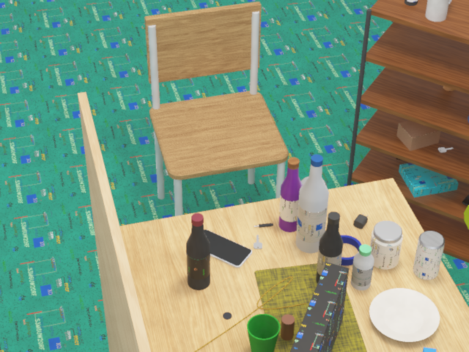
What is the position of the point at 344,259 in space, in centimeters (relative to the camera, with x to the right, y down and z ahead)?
(28.7, 21.8, 252.6)

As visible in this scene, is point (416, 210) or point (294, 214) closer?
point (294, 214)

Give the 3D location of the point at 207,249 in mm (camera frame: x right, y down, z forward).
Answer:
(-67, 183, 2394)

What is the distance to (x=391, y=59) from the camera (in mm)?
3343

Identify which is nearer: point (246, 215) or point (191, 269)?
point (191, 269)

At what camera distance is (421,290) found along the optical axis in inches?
97.67

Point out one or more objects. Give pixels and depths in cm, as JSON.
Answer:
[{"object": "plate", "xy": [404, 314], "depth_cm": 241.2}, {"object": "bottle", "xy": [289, 197], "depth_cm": 255.1}]

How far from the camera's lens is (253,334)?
7.608 ft

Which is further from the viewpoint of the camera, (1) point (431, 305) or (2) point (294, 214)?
(2) point (294, 214)

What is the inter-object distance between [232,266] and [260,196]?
1414mm

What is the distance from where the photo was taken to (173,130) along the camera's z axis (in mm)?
3524

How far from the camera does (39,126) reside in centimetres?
427.2

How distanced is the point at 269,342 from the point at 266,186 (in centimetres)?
176.5

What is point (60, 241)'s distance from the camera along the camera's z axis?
12.254 ft

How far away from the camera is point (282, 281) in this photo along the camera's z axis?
249.5cm

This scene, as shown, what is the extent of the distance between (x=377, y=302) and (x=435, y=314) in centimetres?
14.5

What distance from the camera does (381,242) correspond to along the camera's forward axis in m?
2.474

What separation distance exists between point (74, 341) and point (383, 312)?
4.445ft
